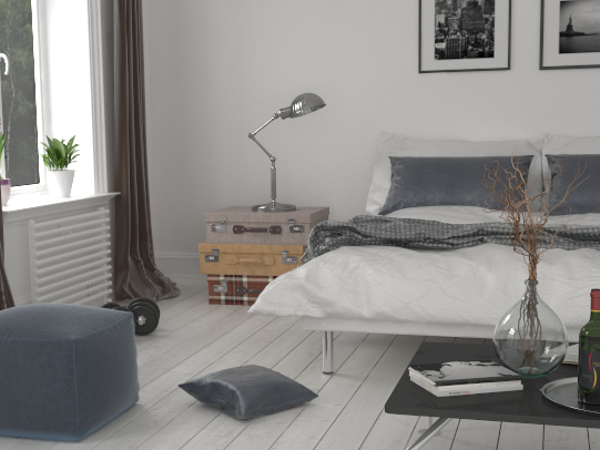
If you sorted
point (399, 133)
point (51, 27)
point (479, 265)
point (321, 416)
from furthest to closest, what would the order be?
point (399, 133), point (51, 27), point (479, 265), point (321, 416)

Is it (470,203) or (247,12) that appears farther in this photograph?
(247,12)

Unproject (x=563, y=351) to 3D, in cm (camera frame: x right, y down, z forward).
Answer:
(76, 37, 288)

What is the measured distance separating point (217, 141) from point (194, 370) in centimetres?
255

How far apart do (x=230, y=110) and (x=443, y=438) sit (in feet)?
11.8

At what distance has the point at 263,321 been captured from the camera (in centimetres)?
536

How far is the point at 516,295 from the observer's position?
3865 millimetres

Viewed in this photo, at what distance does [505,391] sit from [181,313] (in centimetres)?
314

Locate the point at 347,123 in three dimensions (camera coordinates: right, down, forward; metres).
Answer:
(0.30, -0.64, 6.32)

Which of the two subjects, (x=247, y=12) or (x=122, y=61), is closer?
(x=122, y=61)

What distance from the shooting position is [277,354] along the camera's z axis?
15.1 feet

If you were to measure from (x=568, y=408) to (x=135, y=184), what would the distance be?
3950 mm

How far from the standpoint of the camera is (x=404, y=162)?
5.79 metres

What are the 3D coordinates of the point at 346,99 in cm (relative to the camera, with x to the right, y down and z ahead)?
(29, -80, 631)

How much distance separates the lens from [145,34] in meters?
6.55

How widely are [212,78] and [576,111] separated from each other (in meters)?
2.29

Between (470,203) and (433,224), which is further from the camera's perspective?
(470,203)

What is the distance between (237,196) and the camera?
258 inches

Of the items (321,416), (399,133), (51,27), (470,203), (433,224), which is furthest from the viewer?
(399,133)

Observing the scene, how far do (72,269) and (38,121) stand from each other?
42.5 inches

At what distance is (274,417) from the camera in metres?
3.59

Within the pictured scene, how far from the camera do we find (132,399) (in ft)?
12.0

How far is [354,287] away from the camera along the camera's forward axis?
4025mm
